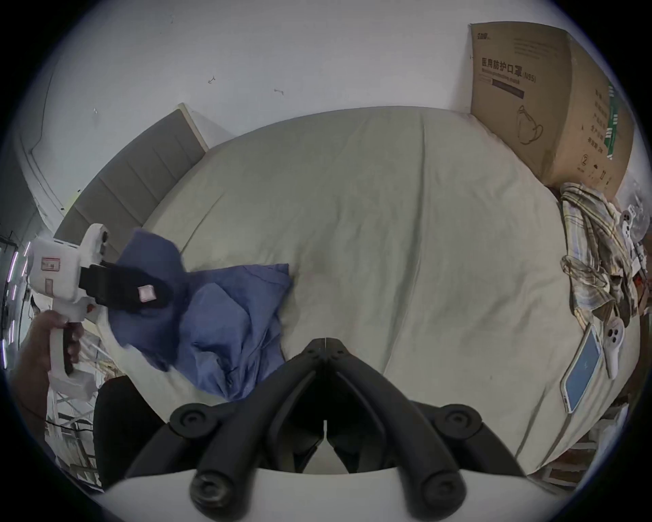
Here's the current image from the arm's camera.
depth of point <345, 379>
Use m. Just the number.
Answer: 0.069
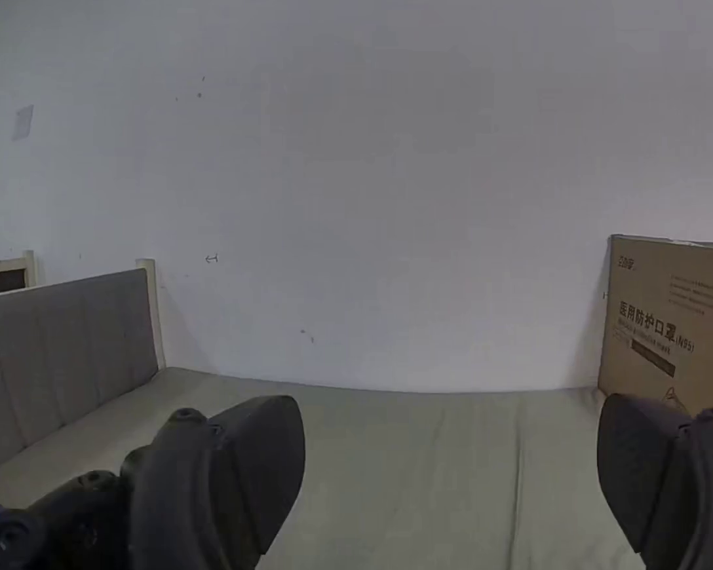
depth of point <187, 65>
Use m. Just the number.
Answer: 1.110
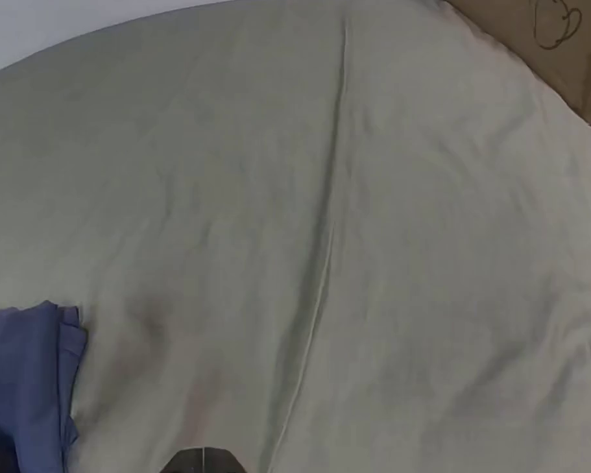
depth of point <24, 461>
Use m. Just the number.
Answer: 0.145
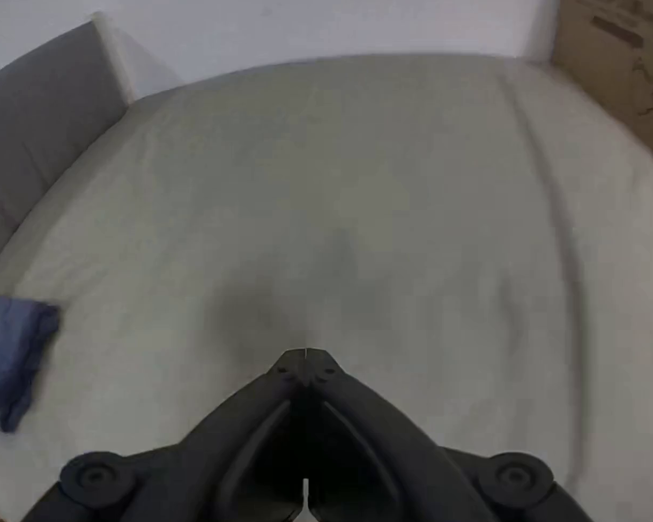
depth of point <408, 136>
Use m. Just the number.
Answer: 0.450
